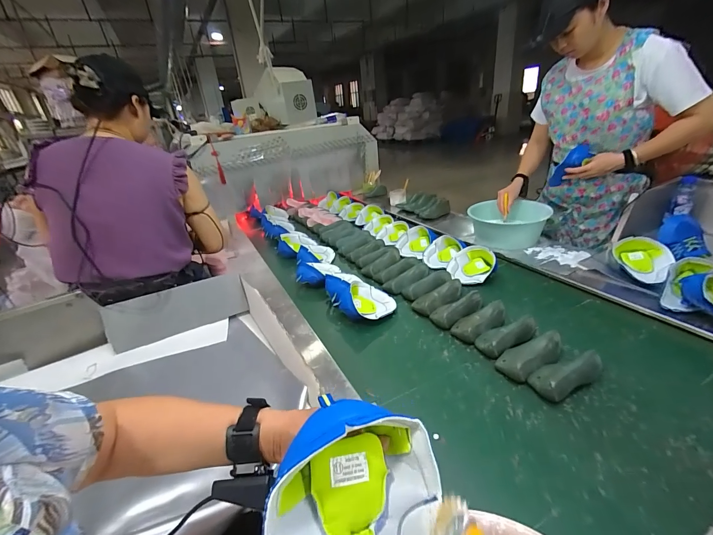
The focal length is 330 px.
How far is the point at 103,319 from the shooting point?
89.4 cm

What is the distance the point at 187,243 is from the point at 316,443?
1001 mm

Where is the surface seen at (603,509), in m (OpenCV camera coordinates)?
(0.374, 0.366, 0.494)

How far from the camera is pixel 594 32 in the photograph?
3.309 feet

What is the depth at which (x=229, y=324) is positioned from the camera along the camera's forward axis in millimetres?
997

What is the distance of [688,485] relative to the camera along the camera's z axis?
20.53 inches

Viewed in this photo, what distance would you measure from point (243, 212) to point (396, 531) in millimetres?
2084

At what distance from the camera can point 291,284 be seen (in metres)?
1.32

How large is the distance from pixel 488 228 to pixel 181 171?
1.17 metres

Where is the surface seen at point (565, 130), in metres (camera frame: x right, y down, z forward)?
(0.814, -0.534, 1.269)

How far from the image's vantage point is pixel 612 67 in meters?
1.09

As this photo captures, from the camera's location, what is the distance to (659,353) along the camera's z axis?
0.79 meters

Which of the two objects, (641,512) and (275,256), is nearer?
(641,512)

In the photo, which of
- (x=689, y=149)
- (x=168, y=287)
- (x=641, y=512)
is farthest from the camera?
(x=689, y=149)

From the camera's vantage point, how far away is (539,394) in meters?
0.69

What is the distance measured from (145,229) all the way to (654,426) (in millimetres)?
1383

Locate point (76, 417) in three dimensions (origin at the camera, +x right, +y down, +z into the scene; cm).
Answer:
(-24.5, 13.1, 28.5)

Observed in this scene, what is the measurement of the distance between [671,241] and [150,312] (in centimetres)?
160.2

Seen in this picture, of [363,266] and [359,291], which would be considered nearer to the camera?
[359,291]

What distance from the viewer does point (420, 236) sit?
1.42m

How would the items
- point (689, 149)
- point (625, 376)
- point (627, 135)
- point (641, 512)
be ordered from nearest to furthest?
point (641, 512) < point (625, 376) < point (627, 135) < point (689, 149)

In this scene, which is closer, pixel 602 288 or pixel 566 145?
pixel 602 288

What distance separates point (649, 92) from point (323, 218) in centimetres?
136.6
